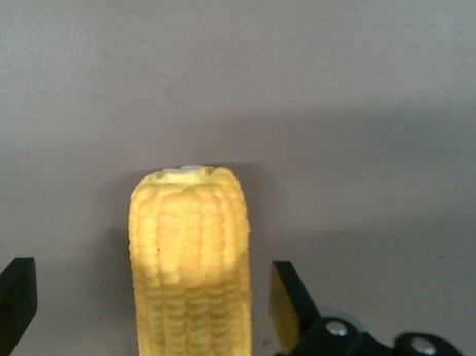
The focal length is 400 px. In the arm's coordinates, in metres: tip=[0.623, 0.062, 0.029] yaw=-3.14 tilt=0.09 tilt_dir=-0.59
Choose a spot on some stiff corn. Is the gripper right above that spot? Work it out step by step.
Stiff corn: at (190, 271)
Where the gripper would land: (157, 269)
Error right in the picture: about 0.015 m
Error up in the picture: about 0.005 m
Picture right, in the arm's axes = (cos(yaw), sin(yaw)) = (cos(-3.14), sin(-3.14)) = (-1.000, -0.002)
Picture up, in the arm's axes = (-sin(yaw), cos(yaw)) = (0.002, -1.000)
Move = error right * picture right + error up * picture up = 0.015 * (-1.000, -0.002) + 0.005 * (0.002, -1.000) = (-0.015, -0.005) m
Goal = tip + move = (0.623, 0.062) + (-0.015, -0.005) = (0.608, 0.057) m
Distance to move = sqrt((-0.015)^2 + (-0.005)^2) = 0.016 m
Lined up (within 0.02 m)? 0.016 < 0.02, so yes
